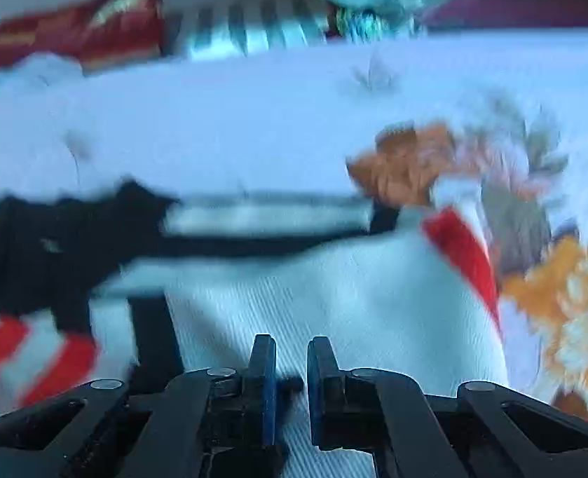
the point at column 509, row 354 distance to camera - 20.9 cm
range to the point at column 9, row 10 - 159.6 cm
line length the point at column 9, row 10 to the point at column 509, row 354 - 200.9 cm
